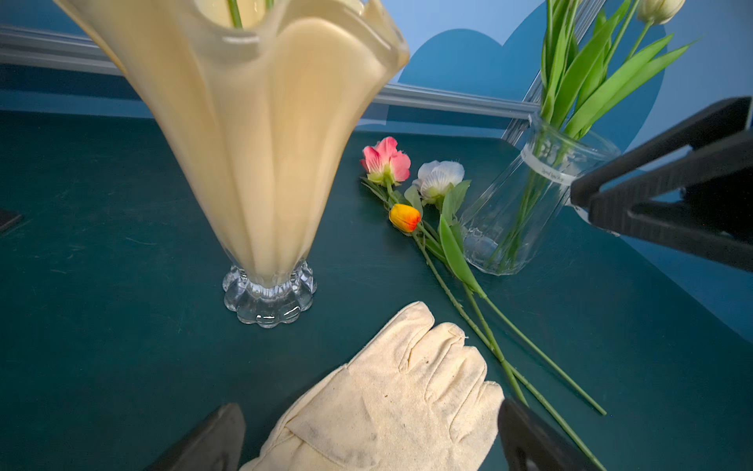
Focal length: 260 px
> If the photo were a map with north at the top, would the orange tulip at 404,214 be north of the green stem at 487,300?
yes
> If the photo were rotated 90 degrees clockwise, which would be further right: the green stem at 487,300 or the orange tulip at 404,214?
the orange tulip
